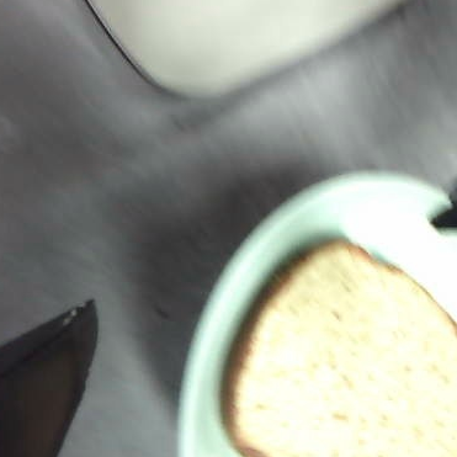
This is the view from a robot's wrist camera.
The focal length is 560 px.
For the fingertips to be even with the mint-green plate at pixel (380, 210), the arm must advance 0.14 metres.
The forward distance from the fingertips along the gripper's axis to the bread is 0.09 metres.
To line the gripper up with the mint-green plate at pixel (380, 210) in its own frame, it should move 0.05 metres to the right and 0.03 metres down.
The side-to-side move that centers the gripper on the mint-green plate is 0.05 metres to the right.
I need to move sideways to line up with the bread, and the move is 0.03 metres to the right.
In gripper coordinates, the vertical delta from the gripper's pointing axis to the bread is 0.10 metres down.
